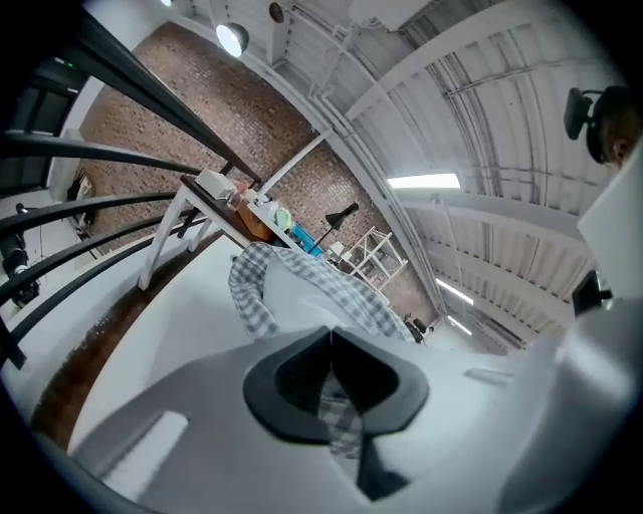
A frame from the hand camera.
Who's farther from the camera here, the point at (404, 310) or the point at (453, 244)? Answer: the point at (404, 310)
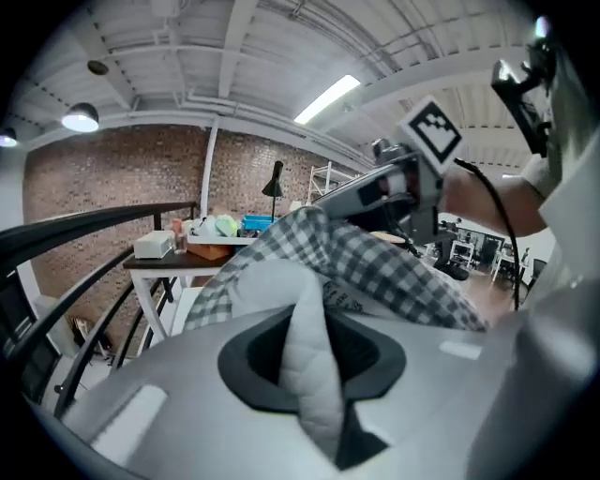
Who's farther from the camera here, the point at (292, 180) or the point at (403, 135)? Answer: the point at (292, 180)
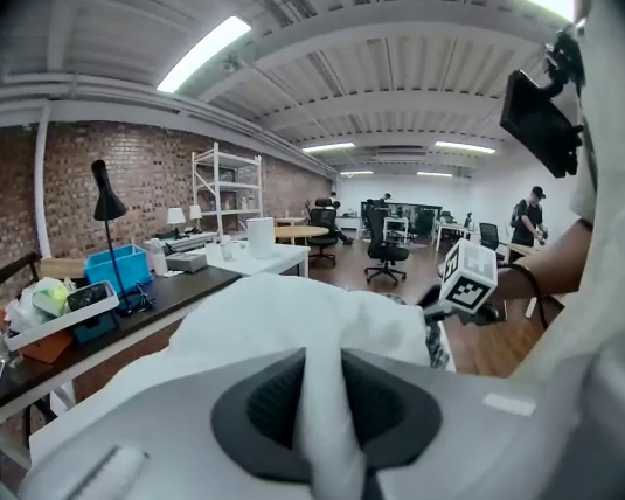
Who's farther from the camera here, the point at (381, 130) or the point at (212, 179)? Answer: the point at (381, 130)
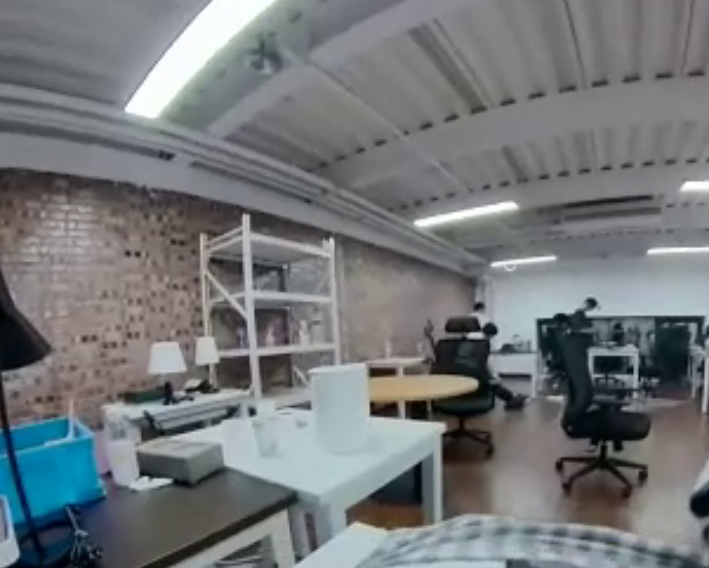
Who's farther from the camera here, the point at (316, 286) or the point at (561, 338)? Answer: the point at (316, 286)
